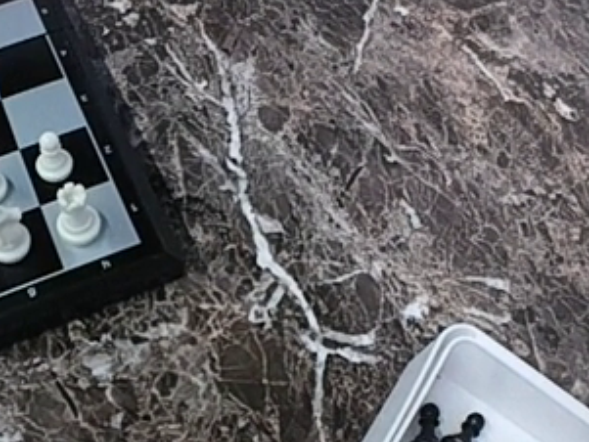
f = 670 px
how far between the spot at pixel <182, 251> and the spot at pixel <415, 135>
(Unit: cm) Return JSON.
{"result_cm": 13.3}
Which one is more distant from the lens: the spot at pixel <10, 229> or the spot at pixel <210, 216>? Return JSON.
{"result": "spot at pixel <210, 216>"}
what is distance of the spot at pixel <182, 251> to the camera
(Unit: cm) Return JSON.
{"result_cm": 28.5}
